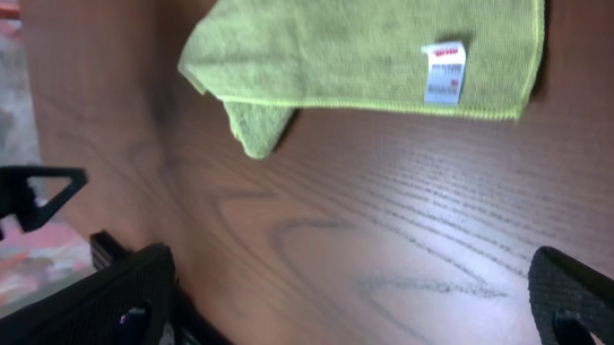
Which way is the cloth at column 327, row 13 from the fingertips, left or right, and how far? Approximately 0.6 inches to the left.
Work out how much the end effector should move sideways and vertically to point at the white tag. Move 2.0 inches to the right and 1.2 inches up to align with the white tag.
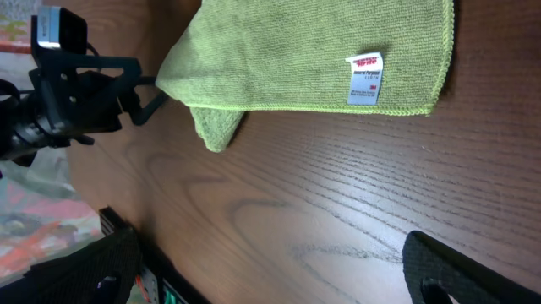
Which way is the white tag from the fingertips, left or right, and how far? Approximately 2.5 inches to the right.
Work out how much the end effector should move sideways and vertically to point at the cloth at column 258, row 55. Move 0.4 inches to the left and 1.9 inches up to align with the cloth.
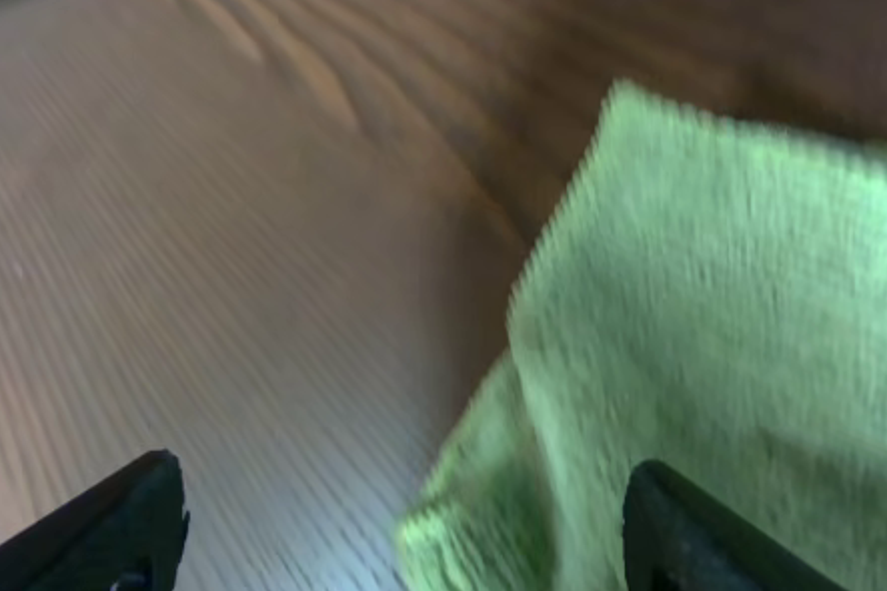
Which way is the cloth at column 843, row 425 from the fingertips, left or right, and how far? Approximately 2.9 inches to the right.
